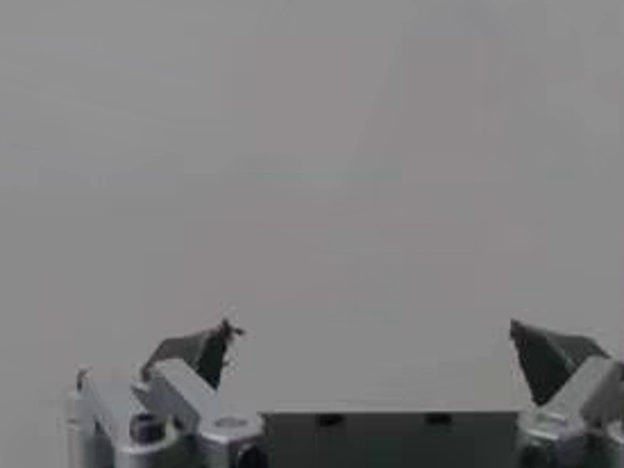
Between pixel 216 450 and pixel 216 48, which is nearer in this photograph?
pixel 216 450

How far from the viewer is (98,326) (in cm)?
65.3

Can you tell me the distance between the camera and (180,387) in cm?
17.9

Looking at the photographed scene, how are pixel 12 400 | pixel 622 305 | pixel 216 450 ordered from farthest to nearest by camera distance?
pixel 12 400
pixel 622 305
pixel 216 450

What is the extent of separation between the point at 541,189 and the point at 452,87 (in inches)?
4.45

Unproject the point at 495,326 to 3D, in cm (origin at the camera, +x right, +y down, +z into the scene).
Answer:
(15.3, 7.5, 62.4)

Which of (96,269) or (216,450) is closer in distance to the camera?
(216,450)

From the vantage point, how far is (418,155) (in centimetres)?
62.7

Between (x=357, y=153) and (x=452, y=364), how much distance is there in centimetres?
19.2

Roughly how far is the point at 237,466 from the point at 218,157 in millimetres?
500

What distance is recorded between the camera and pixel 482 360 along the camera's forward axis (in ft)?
2.05

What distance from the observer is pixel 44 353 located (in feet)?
2.16

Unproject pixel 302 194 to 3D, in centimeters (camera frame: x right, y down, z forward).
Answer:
(-0.7, -3.4, 63.6)

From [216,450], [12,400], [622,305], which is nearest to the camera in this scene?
[216,450]

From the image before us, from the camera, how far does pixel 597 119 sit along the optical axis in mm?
611

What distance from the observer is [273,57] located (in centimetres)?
62.9

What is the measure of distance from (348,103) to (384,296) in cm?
16.5

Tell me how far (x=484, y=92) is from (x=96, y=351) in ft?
1.30

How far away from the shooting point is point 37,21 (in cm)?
64.4

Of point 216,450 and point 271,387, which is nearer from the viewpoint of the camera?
point 216,450

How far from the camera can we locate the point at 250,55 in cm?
63.1

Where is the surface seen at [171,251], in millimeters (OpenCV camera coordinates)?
(-120, 14, 646)

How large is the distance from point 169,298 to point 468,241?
0.26m
